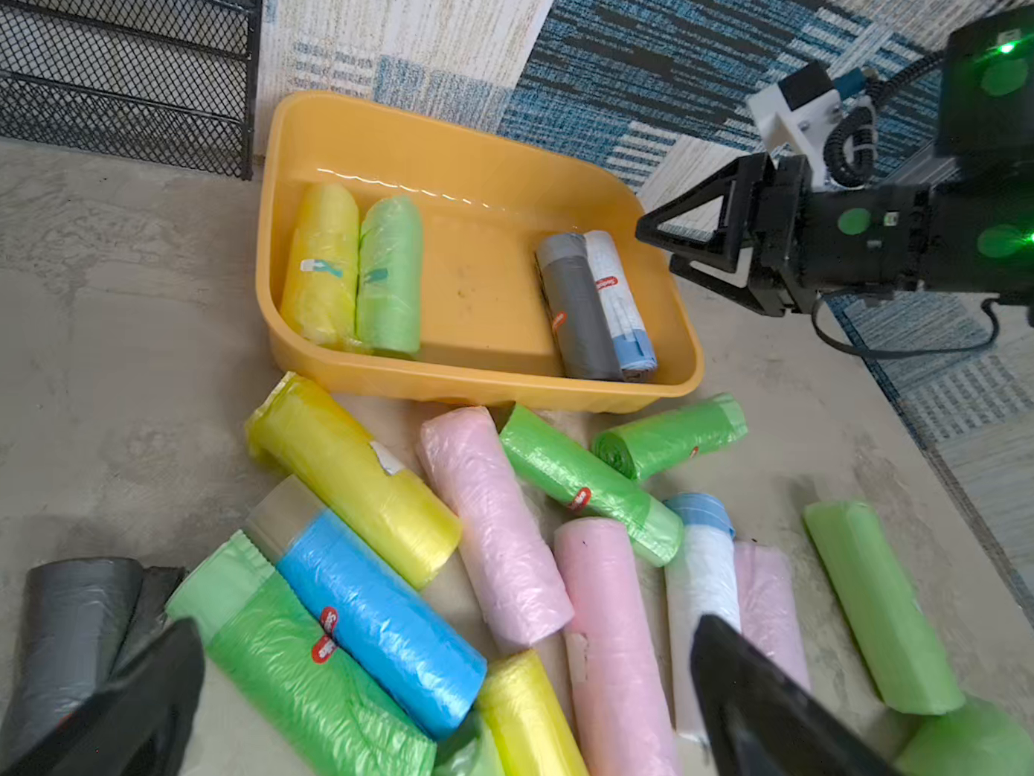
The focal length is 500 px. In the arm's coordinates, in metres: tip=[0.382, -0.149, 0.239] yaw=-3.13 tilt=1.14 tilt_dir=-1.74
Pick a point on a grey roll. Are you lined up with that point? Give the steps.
Grey roll: pixel (570, 293)
Going straight down, the gripper lands at: (313, 699)
Error right in the picture ≈ 0.178 m
Error up in the picture ≈ 0.285 m
Picture right, in the arm's axes = (cos(yaw), sin(yaw)) = (cos(-3.13), sin(-3.13)) = (-1.000, -0.012)
Picture up, in the arm's axes = (-sin(yaw), cos(yaw)) = (0.012, -1.000)
Move = error right × picture right + error up × picture up = 0.178 × (-1.000, -0.012) + 0.285 × (0.012, -1.000) = (-0.175, -0.287) m
Target = tip + move = (0.382, -0.149) + (-0.175, -0.287) = (0.207, -0.436) m
Distance to move = √((-0.175)² + (-0.287)²) = 0.336 m
Lined up (within 0.02 m)? 0.336 ≥ 0.02, so no
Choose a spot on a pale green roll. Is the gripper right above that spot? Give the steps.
Pale green roll: pixel (392, 231)
Going straight down, the gripper lands at: (313, 699)
Error right in the picture ≈ 0.012 m
Error up in the picture ≈ 0.277 m
Picture right, in the arm's axes = (cos(yaw), sin(yaw)) = (cos(-3.13), sin(-3.13)) = (-1.000, -0.012)
Picture up, in the arm's axes = (-sin(yaw), cos(yaw)) = (0.012, -1.000)
Move = error right × picture right + error up × picture up = 0.012 × (-1.000, -0.012) + 0.277 × (0.012, -1.000) = (-0.009, -0.277) m
Target = tip + move = (0.382, -0.149) + (-0.009, -0.277) = (0.373, -0.426) m
Distance to move = √((-0.009)² + (-0.277)²) = 0.277 m
Lined up (within 0.02 m)? 0.277 ≥ 0.02, so no
